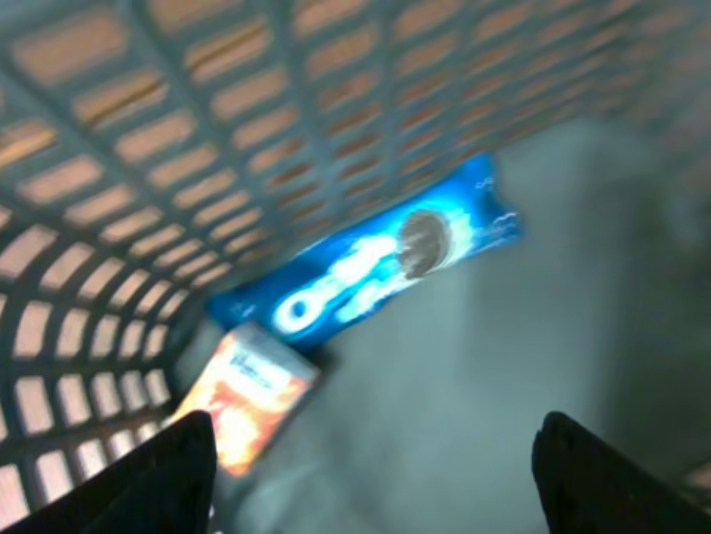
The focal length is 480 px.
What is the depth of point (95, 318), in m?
0.238
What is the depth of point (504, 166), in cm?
33.2
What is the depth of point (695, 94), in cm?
28.3
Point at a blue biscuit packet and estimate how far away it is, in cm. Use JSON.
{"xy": [334, 284], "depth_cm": 30.0}
